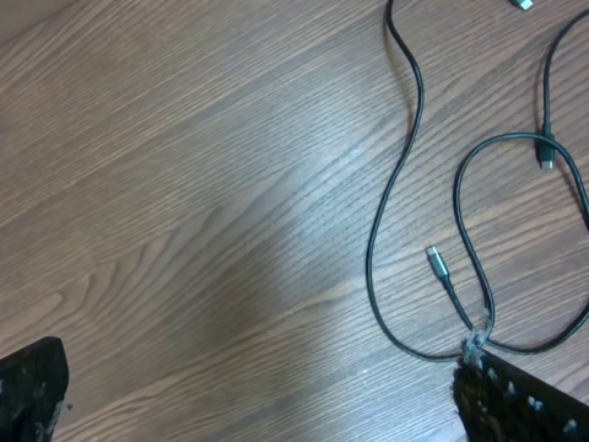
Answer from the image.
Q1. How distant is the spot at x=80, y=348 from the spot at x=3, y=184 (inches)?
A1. 7.3

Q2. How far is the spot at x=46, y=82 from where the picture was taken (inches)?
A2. 15.3

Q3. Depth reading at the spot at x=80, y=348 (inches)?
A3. 15.1

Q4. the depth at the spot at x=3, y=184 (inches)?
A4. 15.2

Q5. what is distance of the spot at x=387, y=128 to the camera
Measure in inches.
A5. 15.2

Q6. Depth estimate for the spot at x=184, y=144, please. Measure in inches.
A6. 15.2

